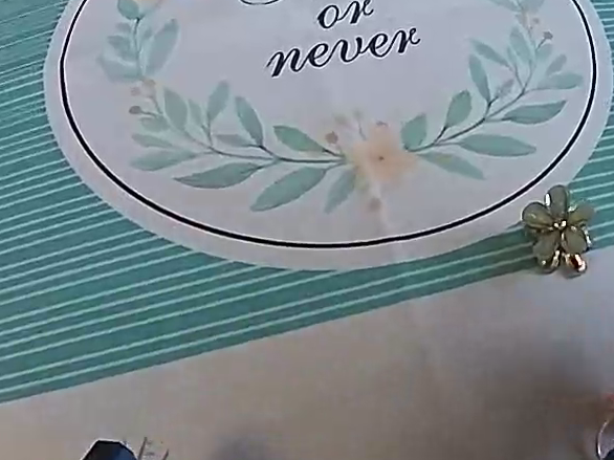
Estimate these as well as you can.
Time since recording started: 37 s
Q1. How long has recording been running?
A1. 37 seconds

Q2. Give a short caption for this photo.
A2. A flower-shaped ornament rests on a green-striped print with a leafy wreath and cursive lettering.

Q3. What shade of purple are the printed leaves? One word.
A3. Green

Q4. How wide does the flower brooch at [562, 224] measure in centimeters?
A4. 1.8 cm

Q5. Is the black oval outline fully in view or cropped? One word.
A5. Cropped

